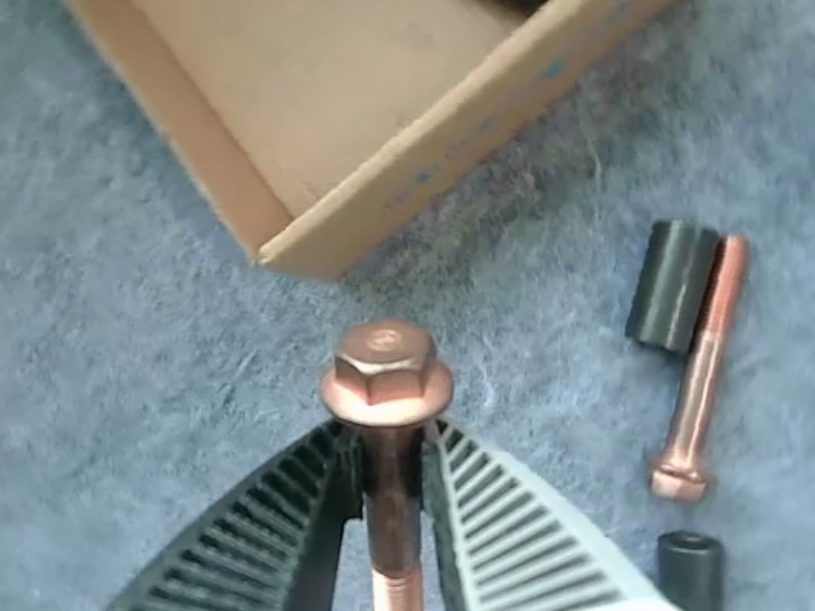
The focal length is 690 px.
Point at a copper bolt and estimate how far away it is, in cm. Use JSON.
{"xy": [679, 478], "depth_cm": 19.1}
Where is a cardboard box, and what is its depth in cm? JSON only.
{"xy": [324, 94], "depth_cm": 22.6}
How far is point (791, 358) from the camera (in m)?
0.195
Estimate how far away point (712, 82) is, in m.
0.200
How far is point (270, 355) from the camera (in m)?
0.234
